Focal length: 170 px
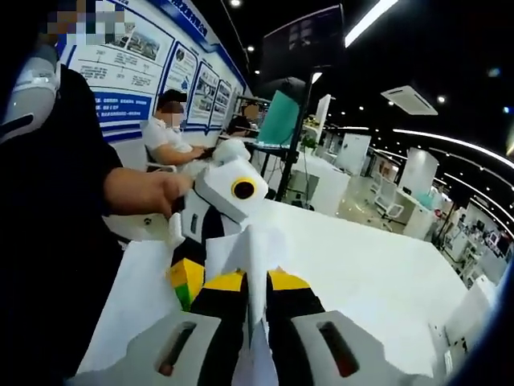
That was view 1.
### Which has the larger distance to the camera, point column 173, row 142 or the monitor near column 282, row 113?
point column 173, row 142

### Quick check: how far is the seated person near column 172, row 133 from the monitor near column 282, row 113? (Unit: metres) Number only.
0.884

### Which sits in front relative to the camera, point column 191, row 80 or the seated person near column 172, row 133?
seated person near column 172, row 133

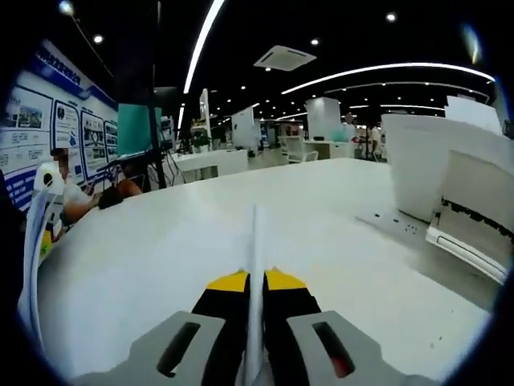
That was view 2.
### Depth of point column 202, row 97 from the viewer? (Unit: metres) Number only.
3.086

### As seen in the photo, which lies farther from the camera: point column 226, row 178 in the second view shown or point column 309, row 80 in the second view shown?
point column 309, row 80 in the second view shown

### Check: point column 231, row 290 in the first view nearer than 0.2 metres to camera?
yes

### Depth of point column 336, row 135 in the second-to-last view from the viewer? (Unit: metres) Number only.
4.939

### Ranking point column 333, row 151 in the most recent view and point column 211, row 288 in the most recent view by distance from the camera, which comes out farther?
point column 333, row 151 in the most recent view

